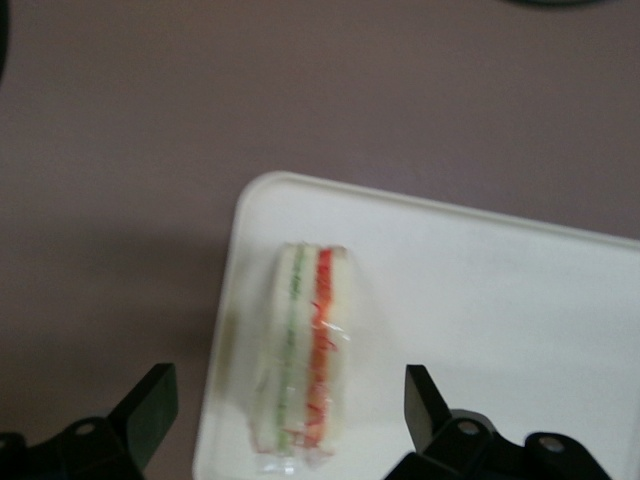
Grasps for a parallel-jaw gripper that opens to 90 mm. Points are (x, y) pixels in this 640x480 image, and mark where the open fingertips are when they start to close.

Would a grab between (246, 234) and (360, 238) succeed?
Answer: No

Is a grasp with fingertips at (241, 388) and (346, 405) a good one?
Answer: Yes

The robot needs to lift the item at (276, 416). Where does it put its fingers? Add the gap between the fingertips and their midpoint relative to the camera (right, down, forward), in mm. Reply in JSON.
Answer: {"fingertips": [[246, 336], [356, 349]], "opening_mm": 76, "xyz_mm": [-14, 67, 268]}

